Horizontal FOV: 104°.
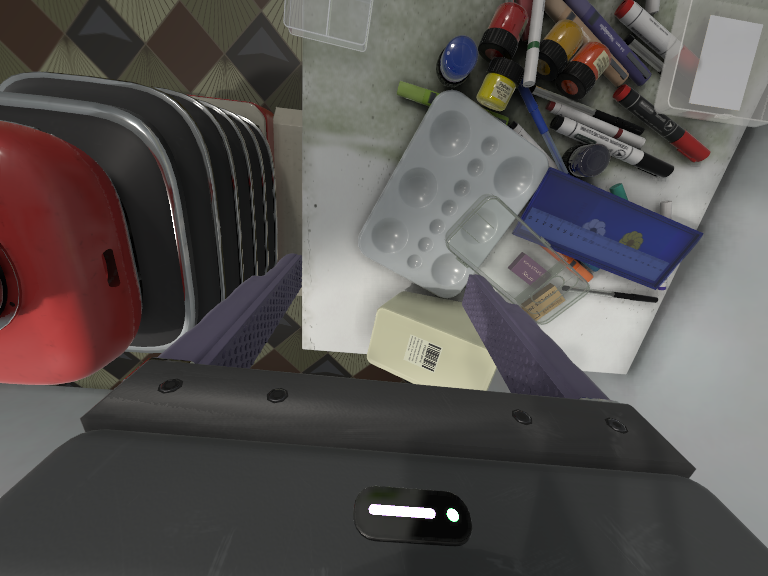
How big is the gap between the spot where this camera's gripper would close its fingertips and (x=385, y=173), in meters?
0.205

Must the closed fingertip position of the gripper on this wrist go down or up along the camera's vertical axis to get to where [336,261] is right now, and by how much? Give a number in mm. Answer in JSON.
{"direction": "up", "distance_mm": 31}

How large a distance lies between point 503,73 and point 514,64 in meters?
0.011

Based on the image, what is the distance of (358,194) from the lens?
37.2 cm

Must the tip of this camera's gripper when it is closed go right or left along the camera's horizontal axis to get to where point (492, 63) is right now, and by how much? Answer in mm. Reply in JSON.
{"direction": "right", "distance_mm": 109}

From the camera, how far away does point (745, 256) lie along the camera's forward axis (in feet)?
1.139

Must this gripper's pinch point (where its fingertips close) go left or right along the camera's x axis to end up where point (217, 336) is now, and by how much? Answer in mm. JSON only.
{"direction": "left", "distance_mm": 59}

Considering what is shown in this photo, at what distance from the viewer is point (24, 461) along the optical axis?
106.6 cm

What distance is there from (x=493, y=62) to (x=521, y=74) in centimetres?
3.1

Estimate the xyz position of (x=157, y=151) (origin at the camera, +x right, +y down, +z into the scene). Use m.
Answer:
(-0.333, -0.201, 0.439)

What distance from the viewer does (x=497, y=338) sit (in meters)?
0.152

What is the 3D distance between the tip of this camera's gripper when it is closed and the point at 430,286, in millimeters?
208

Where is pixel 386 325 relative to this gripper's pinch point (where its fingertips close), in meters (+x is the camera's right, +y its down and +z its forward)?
(0.002, 0.051, 0.154)

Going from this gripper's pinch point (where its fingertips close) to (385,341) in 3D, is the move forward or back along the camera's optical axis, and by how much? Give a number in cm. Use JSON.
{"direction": "forward", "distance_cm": 16.0}

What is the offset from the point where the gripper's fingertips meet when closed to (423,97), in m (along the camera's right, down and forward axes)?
(0.042, -0.202, 0.118)

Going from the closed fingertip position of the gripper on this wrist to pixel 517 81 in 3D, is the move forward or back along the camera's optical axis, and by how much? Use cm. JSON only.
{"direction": "forward", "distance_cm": 9.5}

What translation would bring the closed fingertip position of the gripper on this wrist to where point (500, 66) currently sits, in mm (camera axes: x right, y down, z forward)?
(115, -215, 88)

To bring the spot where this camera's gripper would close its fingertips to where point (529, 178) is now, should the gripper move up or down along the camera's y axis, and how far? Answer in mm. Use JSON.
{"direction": "up", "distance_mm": 125}

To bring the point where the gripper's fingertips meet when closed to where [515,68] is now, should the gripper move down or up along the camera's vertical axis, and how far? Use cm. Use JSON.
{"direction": "up", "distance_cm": 21.1}
